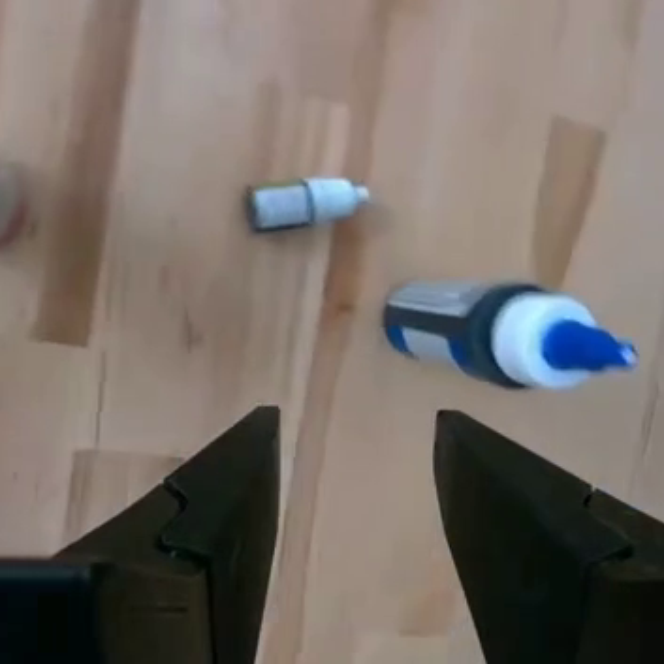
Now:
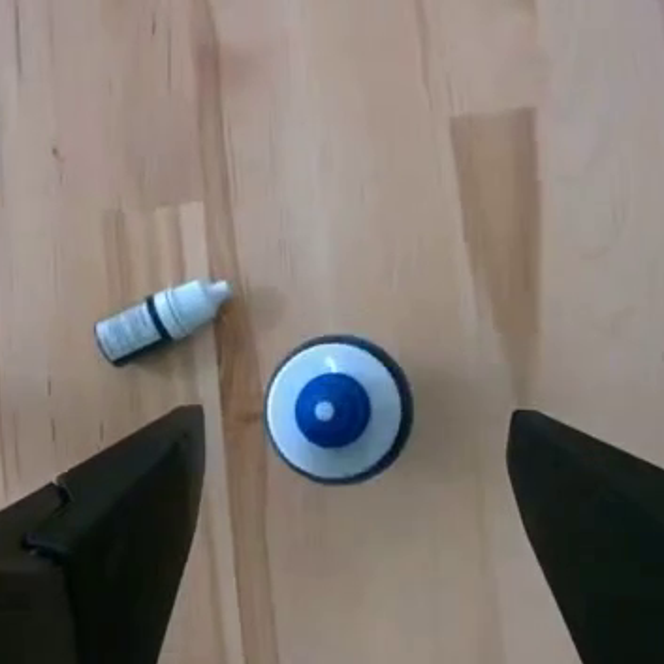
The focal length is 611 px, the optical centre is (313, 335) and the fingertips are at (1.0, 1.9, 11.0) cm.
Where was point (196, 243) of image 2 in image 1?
[337, 142]
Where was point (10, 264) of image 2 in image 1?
[155, 95]
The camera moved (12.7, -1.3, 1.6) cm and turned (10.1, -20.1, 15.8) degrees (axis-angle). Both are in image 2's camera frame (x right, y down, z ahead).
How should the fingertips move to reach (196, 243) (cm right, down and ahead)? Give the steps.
Same point in image 1: (337, 142)
Lens distortion: small
With the camera's turn undone = (337, 142) rotated by (-10.1, 20.1, -15.8) degrees = (514, 217)
Disparity in x = 514 - 196 = 318 px
Pixels from centre = 514 - 313 = 201 px
Depth = (focal length * move right - pixels from centre * move ahead) / disparity = (611 * 12.7 - 201 * 1.6) / 318 = (7759.7 - 321.6) / 318 = 7438.1 / 318 = 23.4 cm
Right of the camera = (x - centre x) * depth / focal length = (196 - 313) * 23.4 / 611 = -4.5 cm
Down from the camera = (y - centre y) * depth / focal length = (243 - 335) * 23.4 / 611 = -3.5 cm
From the fingertips = (right, down, depth) - fingertips = (-4.5, -3.5, 23.4) - (1.0, 1.9, 11.0) = (-5.5, -5.4, 12.4) cm
Would the fingertips close on that exact spot? no
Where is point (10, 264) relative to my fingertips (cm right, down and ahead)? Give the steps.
Same point in image 1: (155, 95)
Lens distortion: small
With the camera's turn undone = (155, 95) rotated by (-10.1, 20.1, -15.8) degrees = (333, 238)
Disparity in x = 333 - 10 = 323 px
Pixels from centre = 333 - 313 = 20 px
Depth = (focal length * move right - pixels from centre * move ahead) / disparity = (611 * 12.7 - 20 * 1.6) / 323 = (7759.7 - 32) / 323 = 7727.7 / 323 = 23.9 cm
Right of the camera = (x - centre x) * depth / focal length = (10 - 313) * 23.9 / 611 = -11.9 cm
Down from the camera = (y - centre y) * depth / focal length = (264 - 335) * 23.9 / 611 = -2.8 cm
From the fingertips = (right, down, depth) - fingertips = (-11.9, -2.8, 23.9) - (1.0, 1.9, 11.0) = (-12.9, -4.7, 12.9) cm
Would the fingertips close on that exact spot? no
